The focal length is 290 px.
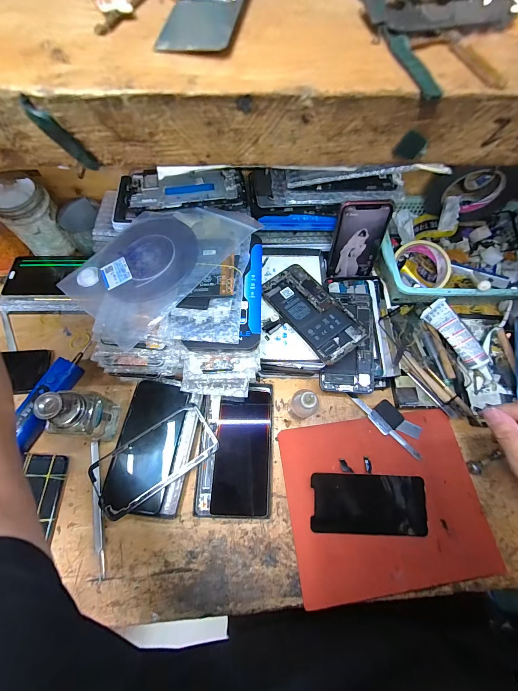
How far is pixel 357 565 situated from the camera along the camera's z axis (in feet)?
1.16

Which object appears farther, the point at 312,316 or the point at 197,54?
the point at 312,316

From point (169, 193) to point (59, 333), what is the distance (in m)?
0.27

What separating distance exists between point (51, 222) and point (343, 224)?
43.5 cm

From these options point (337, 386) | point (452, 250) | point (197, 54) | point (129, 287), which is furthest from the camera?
point (452, 250)

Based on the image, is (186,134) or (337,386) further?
(337,386)

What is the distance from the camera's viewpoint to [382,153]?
82 mm

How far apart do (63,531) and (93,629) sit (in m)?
0.19

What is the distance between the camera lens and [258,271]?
36.6 cm

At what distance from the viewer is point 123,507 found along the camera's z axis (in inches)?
13.93

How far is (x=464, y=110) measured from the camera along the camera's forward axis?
0.07 metres

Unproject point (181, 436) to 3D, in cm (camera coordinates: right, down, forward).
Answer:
(-10.5, 12.3, 39.6)

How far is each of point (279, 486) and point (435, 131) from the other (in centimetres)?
39.7

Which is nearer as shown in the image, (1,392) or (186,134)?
(186,134)

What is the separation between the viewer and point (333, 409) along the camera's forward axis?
43.3 centimetres

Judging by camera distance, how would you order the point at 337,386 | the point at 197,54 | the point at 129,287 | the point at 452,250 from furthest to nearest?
the point at 452,250 > the point at 337,386 > the point at 129,287 > the point at 197,54

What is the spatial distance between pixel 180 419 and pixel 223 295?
0.19 metres

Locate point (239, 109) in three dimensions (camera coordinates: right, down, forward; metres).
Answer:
(-0.005, -0.056, 0.069)

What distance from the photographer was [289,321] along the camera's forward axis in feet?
1.33

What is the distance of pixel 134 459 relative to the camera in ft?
1.23

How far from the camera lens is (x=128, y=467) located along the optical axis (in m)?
0.37

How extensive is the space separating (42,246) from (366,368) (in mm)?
535

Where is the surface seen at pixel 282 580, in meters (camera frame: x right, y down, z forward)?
(0.028, 0.278, 0.348)
